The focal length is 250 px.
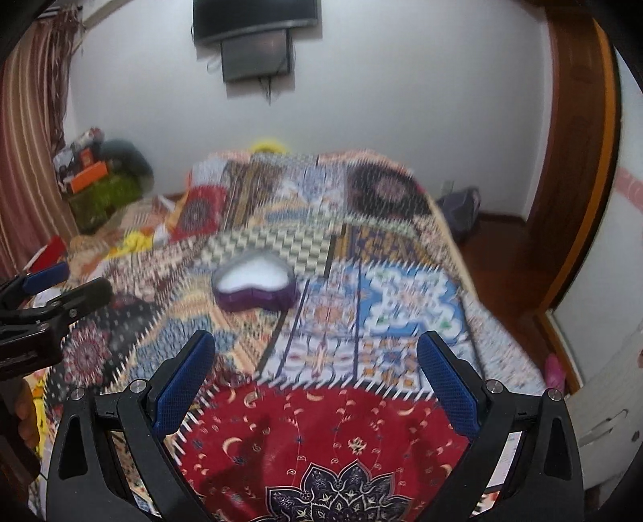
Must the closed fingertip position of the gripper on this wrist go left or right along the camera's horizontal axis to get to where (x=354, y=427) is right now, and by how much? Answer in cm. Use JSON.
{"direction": "right", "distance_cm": 2.9}

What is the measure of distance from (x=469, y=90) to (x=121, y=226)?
210.3cm

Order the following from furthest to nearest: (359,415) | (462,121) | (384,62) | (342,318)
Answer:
(462,121) → (384,62) → (342,318) → (359,415)

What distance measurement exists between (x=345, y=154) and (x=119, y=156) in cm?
147.7

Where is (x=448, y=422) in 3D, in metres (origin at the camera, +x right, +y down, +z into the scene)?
(0.116, 0.134, 0.158)

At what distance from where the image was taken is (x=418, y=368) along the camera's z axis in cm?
20.9

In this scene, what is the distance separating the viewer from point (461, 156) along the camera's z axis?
1.331 metres

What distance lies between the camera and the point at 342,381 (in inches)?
7.29

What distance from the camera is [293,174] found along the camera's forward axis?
2.592 ft

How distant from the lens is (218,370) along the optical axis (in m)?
0.202

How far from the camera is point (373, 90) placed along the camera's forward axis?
1.140 metres

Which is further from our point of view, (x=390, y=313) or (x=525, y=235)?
(x=525, y=235)

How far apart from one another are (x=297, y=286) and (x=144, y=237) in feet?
2.029

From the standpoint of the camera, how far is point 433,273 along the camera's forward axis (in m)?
0.323

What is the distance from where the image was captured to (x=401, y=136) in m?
1.307

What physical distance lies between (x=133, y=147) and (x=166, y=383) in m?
1.846

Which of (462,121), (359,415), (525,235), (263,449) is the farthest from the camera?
(525,235)

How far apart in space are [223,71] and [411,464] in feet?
5.353

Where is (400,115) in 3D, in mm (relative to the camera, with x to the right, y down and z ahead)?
(521, -899, 1219)

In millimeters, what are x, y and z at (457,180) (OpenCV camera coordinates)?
(1003, -597, 1448)

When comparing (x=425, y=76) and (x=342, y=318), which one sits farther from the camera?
(x=425, y=76)

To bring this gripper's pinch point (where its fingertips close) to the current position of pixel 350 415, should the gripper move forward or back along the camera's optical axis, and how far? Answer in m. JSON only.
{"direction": "forward", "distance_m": 0.028}

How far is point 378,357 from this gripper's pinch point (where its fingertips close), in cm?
11.0

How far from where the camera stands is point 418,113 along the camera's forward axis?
1194 mm

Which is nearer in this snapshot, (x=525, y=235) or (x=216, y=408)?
(x=216, y=408)

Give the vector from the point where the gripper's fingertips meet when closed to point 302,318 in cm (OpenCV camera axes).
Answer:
(-1.4, 2.2, 14.4)

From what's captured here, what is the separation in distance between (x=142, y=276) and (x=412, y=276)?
1.385ft
